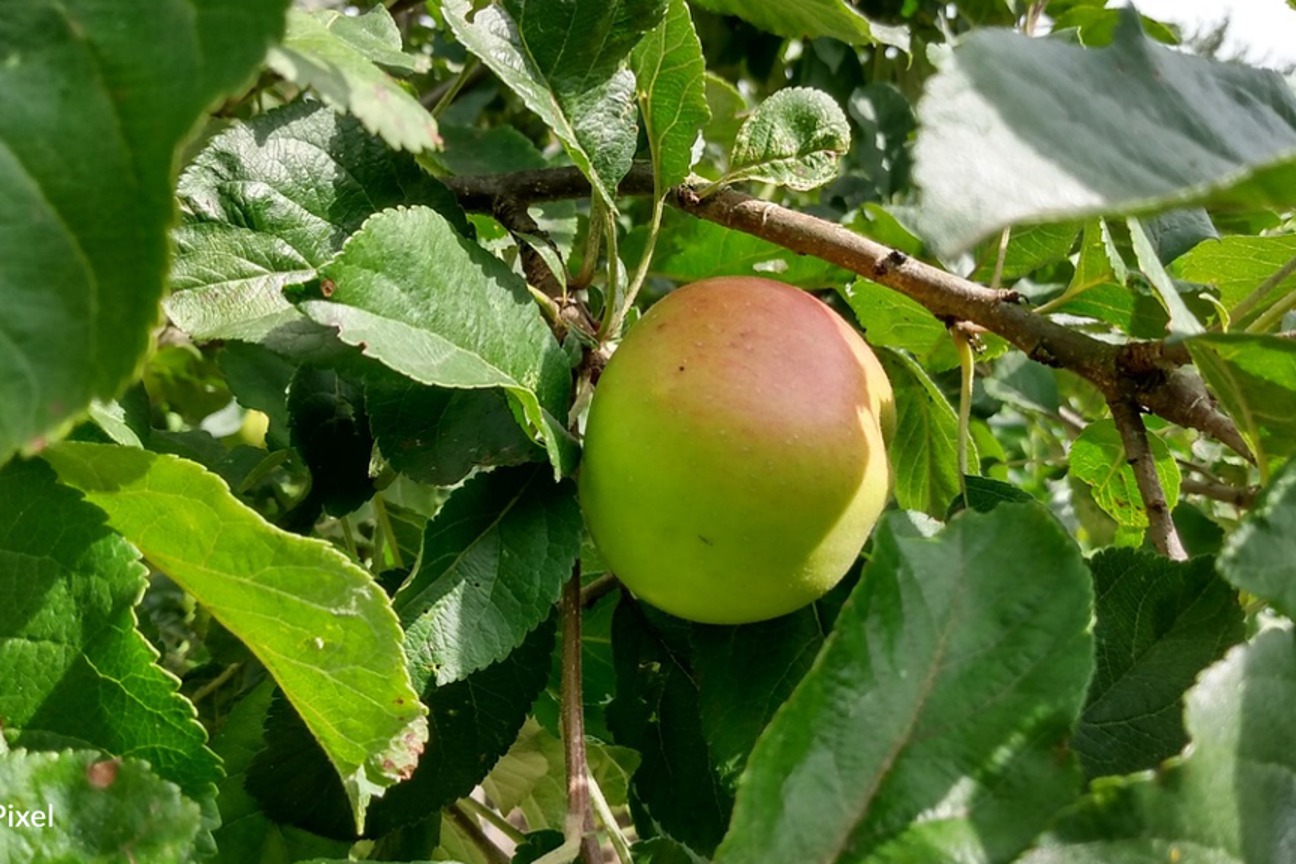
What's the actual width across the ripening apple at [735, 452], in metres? 0.070 metres
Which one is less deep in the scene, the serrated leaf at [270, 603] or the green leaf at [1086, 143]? the green leaf
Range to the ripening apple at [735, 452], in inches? 10.4 inches
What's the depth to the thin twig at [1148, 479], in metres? 0.280 metres
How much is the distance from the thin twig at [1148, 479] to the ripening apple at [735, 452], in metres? 0.088 metres
